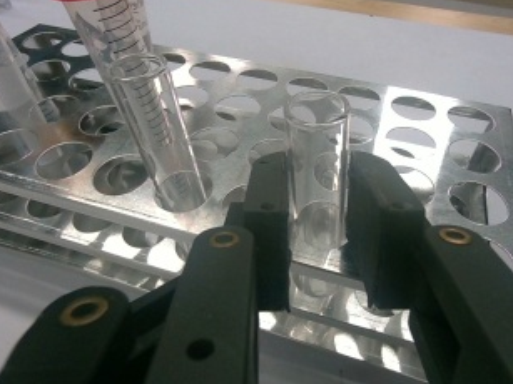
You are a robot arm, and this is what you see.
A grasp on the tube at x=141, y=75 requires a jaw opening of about 1.5 cm.
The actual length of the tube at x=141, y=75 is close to 4.8 cm.
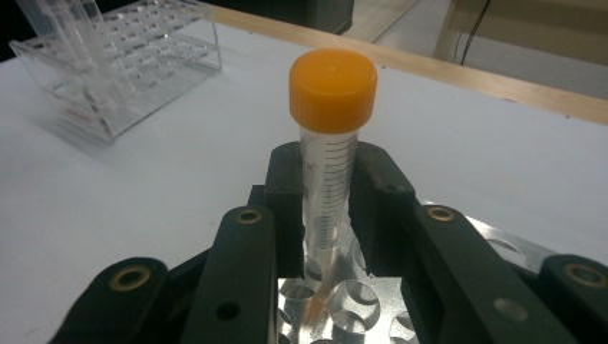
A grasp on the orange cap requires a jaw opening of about 1.8 cm.
